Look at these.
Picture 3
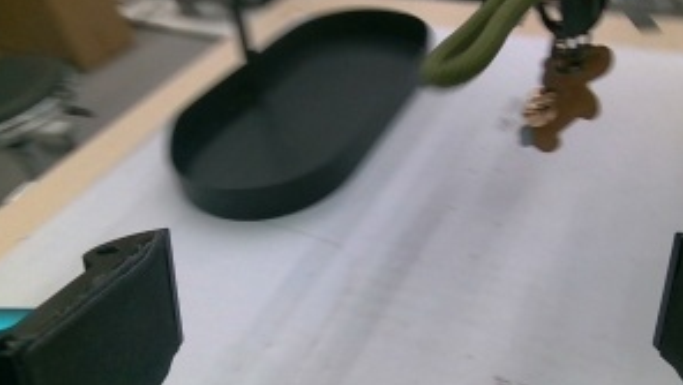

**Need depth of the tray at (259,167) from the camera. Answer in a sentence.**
The tray at (259,167) appears at a camera distance of 397 millimeters.

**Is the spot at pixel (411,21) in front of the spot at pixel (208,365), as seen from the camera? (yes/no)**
no

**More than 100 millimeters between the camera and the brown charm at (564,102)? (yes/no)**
yes

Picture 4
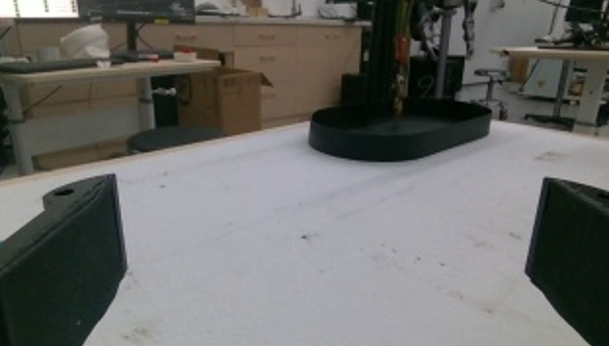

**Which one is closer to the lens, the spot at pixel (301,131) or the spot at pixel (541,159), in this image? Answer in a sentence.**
Between the spot at pixel (301,131) and the spot at pixel (541,159), the one closer to the camera is the spot at pixel (541,159).

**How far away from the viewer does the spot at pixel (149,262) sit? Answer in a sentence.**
In this image, the depth of the spot at pixel (149,262) is roughly 246 millimeters.

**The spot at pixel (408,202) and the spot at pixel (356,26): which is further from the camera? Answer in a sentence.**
Of the pair the spot at pixel (408,202) and the spot at pixel (356,26), the one farther out is the spot at pixel (356,26).

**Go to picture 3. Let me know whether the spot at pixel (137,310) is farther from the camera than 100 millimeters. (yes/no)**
no

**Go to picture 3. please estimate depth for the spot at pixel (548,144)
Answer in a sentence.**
The range from the camera to the spot at pixel (548,144) is 237 millimeters.

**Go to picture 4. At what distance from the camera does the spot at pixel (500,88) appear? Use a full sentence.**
The camera's distance to the spot at pixel (500,88) comes out to 4231 millimeters.

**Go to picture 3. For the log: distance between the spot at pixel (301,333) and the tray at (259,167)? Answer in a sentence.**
The distance of the spot at pixel (301,333) from the tray at (259,167) is about 162 millimeters.

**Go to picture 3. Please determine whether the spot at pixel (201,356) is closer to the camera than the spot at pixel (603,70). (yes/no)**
no

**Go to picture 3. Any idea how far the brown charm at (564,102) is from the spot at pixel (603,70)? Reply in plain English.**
Straight-line distance, the brown charm at (564,102) to the spot at pixel (603,70): 22 millimeters.

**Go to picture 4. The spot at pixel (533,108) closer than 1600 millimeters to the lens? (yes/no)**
no

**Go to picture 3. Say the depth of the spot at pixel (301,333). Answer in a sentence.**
Seen from the camera, the spot at pixel (301,333) lies at a depth of 275 millimeters.

